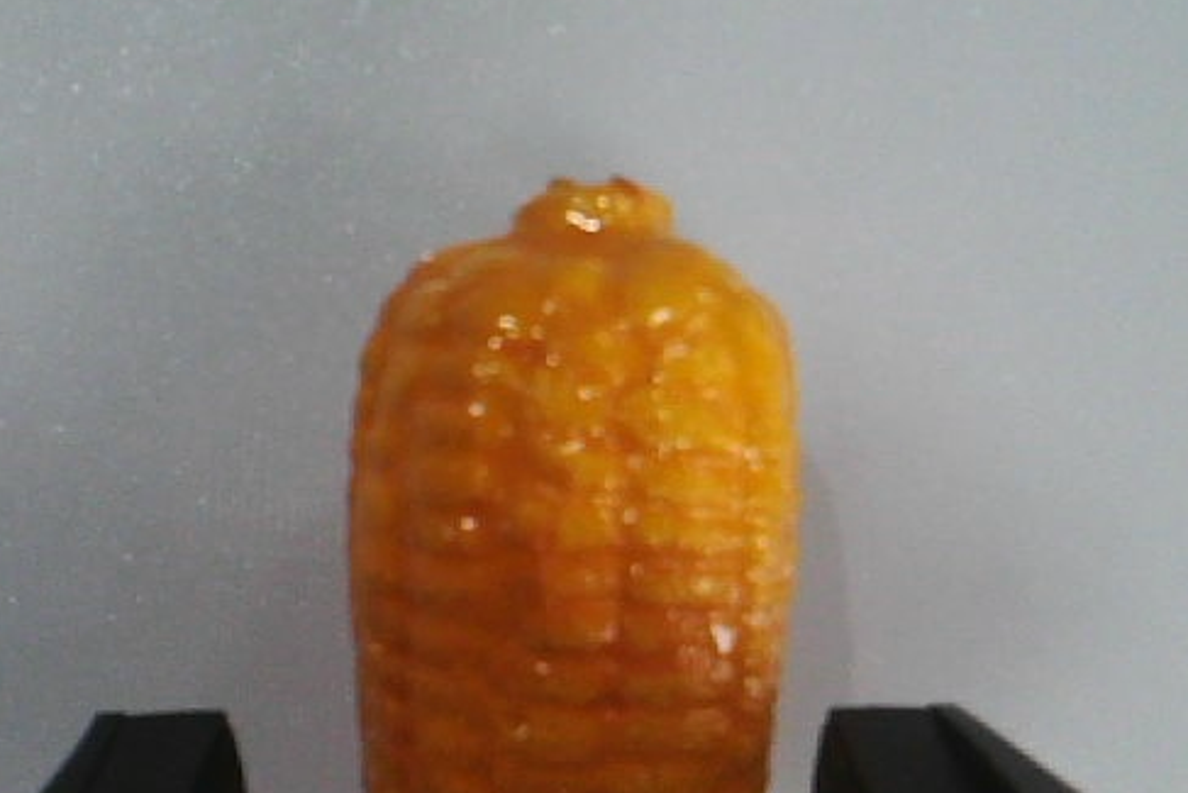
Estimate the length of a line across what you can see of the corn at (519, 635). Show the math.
True size ≈ 3.8 cm
Edges: (357, 635), (784, 635)
Size in the image = 784 - 357 = 427 px
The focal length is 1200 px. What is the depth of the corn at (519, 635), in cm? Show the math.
Depth = focal length * true size / size in the image = 1200 * 3.8 / 427 = 10.7 cm
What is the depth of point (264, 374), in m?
0.15
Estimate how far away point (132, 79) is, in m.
0.14
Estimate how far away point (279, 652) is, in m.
0.15
